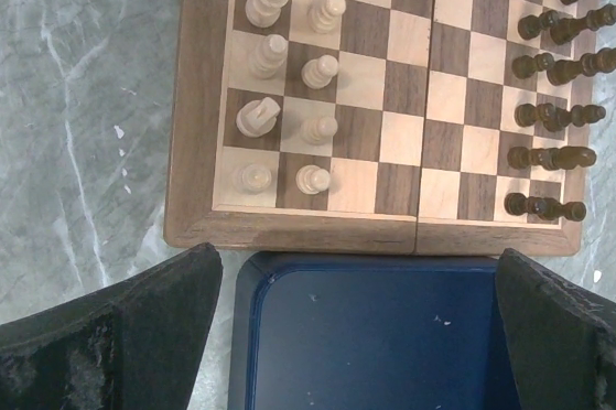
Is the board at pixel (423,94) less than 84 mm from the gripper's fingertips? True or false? False
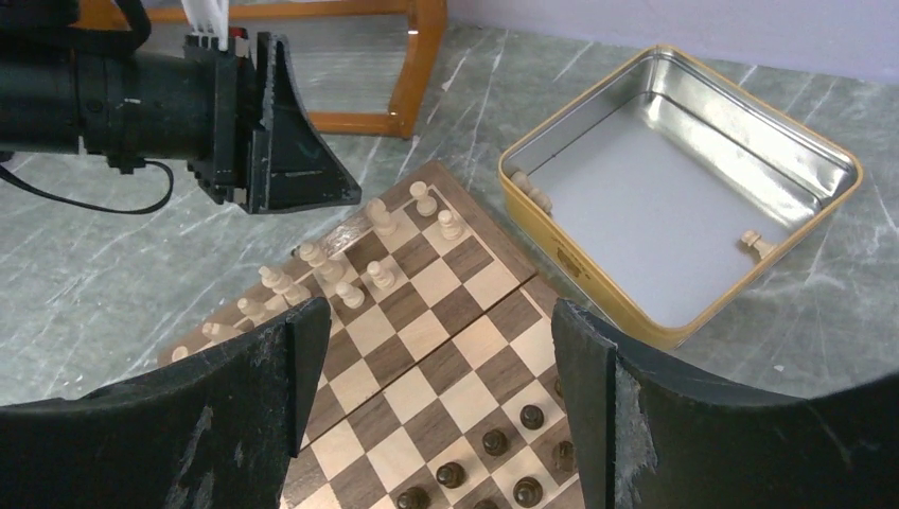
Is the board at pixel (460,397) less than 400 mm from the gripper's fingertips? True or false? True
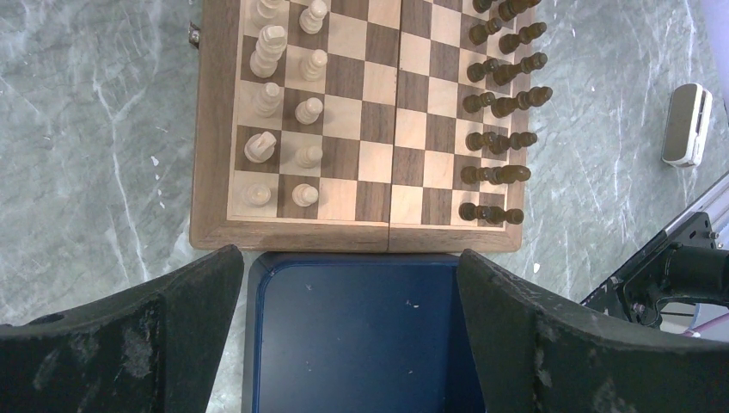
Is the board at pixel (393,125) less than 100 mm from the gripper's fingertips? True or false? False
